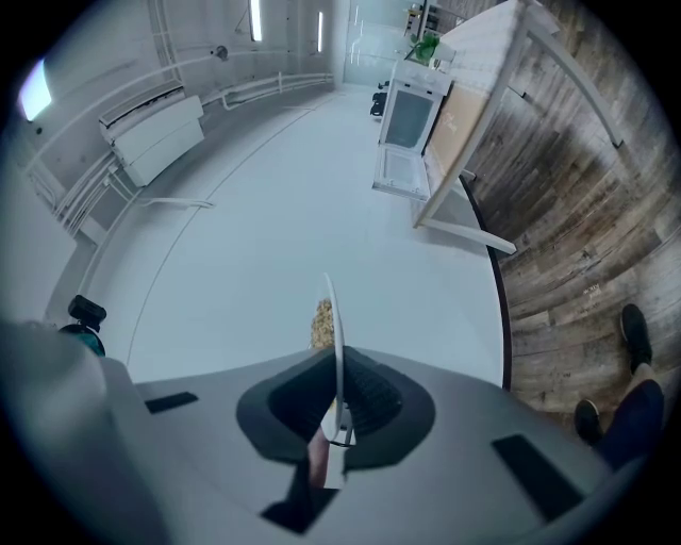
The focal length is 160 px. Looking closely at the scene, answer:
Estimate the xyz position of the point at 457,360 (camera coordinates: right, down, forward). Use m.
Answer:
(0.550, 0.416, 0.592)

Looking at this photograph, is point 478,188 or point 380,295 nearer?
point 380,295

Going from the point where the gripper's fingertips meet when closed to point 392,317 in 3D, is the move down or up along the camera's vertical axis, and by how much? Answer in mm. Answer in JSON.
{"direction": "down", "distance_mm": 151}

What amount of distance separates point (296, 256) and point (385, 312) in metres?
0.50

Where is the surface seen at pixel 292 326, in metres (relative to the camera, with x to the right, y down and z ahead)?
(-0.196, 0.227, 0.628)

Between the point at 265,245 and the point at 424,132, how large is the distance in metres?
1.00

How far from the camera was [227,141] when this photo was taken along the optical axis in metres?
1.43

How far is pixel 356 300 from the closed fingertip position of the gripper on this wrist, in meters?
0.60

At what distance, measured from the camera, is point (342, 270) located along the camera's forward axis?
29.54 inches

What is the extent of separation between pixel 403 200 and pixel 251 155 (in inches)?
56.12

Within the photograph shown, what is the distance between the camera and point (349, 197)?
985 mm

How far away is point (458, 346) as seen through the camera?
2.037 ft

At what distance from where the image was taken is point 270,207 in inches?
35.75

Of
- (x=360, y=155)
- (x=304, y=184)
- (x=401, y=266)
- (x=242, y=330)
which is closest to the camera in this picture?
(x=242, y=330)

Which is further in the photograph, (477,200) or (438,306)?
(477,200)

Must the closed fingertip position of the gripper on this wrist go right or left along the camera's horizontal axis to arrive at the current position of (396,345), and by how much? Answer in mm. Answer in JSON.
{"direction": "right", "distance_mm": 247}

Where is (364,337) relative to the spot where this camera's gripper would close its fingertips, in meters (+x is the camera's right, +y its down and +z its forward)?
(0.110, 0.221, 0.520)

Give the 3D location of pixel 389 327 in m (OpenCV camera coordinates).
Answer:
(0.218, 0.241, 0.651)

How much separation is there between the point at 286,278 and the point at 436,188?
0.75 m

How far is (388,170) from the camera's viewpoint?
0.62 meters

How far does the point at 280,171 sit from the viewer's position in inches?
42.69

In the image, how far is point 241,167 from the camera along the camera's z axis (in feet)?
3.65

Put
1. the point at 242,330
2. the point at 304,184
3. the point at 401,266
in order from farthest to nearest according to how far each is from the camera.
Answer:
the point at 304,184 > the point at 401,266 > the point at 242,330

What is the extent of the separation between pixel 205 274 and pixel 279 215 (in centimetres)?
51.8

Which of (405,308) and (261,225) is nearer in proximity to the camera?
(405,308)

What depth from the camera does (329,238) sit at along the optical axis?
0.83 metres

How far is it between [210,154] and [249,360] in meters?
2.13
